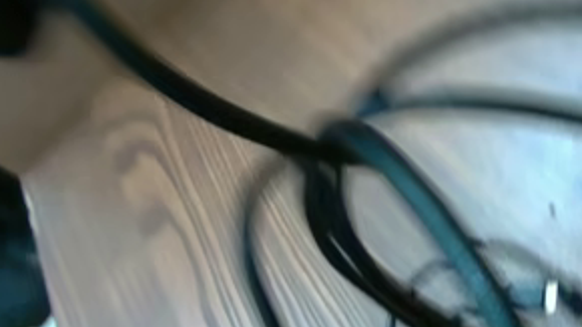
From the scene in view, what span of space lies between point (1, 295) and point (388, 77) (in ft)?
6.35

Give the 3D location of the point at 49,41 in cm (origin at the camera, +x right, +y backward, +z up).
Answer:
(-30.8, -91.8, 15.9)

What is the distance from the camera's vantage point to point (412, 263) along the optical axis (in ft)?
1.56

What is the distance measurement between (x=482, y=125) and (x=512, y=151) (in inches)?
1.53

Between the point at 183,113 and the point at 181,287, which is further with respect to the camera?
the point at 183,113

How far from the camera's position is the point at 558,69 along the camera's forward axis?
46.8 centimetres

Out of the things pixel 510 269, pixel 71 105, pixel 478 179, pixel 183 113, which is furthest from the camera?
pixel 71 105

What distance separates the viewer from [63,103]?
965mm

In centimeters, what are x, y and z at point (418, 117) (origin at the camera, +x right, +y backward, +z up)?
(10.9, -54.2, 3.9)

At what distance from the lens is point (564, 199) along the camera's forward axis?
41.6 centimetres

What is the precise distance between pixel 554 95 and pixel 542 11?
87 millimetres

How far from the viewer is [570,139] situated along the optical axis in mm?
433

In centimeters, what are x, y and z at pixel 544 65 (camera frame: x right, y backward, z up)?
(19.6, -47.8, 7.6)

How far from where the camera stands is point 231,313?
0.58 meters

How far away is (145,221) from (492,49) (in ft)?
1.36

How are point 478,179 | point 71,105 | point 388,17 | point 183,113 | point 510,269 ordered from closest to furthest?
point 510,269 < point 478,179 < point 388,17 < point 183,113 < point 71,105

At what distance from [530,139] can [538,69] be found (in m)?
0.06

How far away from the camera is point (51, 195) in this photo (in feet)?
2.98

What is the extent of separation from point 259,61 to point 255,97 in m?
0.05

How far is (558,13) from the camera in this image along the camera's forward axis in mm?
493

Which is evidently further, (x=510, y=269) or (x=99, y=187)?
(x=99, y=187)

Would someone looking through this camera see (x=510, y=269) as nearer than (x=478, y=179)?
Yes

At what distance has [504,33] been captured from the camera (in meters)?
0.52
